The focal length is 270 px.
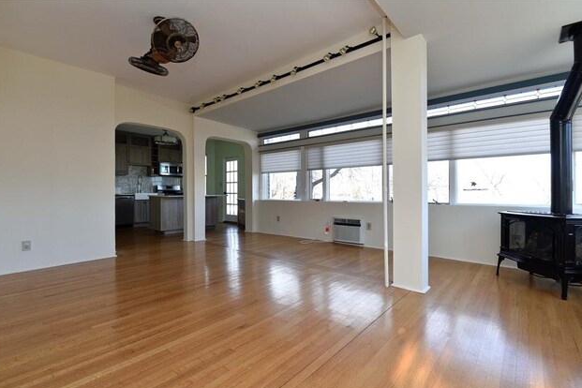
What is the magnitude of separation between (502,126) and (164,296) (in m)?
4.72

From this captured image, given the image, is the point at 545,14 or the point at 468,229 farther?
the point at 468,229

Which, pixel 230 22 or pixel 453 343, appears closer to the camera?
pixel 453 343

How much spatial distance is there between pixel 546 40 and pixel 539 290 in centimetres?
256

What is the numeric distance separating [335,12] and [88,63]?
3.44 m

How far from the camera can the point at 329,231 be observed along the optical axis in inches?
218

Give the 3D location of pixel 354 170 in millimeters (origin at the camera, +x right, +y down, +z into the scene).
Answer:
(1282, -480, 5378)

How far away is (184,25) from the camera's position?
256 centimetres

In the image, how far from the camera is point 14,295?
2604 mm

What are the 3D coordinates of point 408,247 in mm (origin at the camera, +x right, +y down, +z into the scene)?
(1223, 563, 2789)

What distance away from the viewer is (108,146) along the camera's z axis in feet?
13.8

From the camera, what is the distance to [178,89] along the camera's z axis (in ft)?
15.3

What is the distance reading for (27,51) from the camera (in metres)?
3.40

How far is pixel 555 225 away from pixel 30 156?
20.2 feet

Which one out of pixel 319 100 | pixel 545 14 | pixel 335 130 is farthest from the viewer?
pixel 335 130

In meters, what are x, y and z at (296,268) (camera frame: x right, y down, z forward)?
(0.08, 1.01, 3.60)

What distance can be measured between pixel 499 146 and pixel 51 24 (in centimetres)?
564

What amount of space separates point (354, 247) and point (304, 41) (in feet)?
11.4

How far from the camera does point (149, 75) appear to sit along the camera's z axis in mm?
4087

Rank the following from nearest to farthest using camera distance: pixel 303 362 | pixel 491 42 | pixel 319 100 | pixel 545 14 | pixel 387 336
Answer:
pixel 303 362 → pixel 387 336 → pixel 545 14 → pixel 491 42 → pixel 319 100

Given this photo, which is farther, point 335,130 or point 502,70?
point 335,130

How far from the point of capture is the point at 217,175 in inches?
372

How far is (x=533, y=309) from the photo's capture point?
2.30 meters
